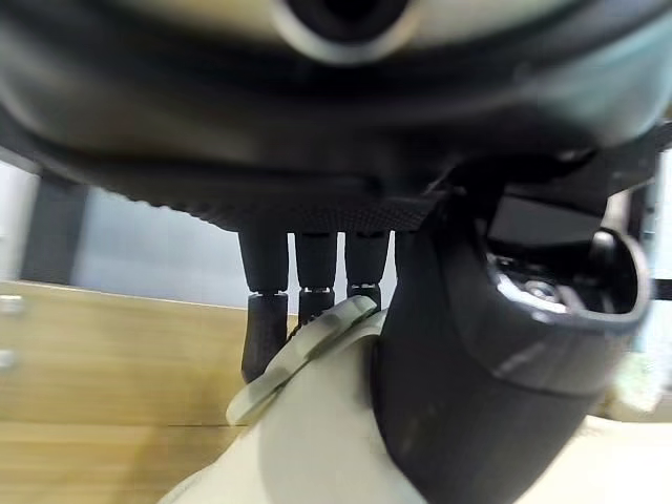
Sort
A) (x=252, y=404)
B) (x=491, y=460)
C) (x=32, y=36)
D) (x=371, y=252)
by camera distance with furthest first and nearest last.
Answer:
(x=371, y=252), (x=252, y=404), (x=491, y=460), (x=32, y=36)

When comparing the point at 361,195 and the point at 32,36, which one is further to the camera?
the point at 361,195

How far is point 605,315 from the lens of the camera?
5.4 centimetres

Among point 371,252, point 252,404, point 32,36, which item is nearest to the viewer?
point 32,36

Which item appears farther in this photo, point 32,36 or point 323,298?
point 323,298

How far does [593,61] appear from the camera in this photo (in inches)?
1.80

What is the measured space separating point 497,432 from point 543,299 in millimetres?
28

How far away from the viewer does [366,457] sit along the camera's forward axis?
72 millimetres

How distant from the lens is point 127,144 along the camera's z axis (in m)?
0.052

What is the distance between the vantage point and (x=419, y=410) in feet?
0.224

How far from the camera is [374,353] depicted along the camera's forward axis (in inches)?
3.35

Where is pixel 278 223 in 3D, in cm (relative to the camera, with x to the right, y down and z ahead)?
(-1.9, -1.1, 8.5)

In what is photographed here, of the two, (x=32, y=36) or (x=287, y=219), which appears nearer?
(x=32, y=36)

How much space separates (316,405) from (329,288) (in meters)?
0.071

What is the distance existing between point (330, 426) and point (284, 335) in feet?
0.210

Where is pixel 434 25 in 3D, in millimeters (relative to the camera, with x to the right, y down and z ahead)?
(11, -32, 42)

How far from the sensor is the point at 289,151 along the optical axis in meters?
0.054

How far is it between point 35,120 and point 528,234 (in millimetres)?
85

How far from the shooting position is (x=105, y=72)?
0.044 metres

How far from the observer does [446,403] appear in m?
0.064

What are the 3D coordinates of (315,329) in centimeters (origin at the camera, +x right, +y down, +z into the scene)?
(-1.1, 2.0, 9.9)

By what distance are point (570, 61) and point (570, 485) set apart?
0.111 m
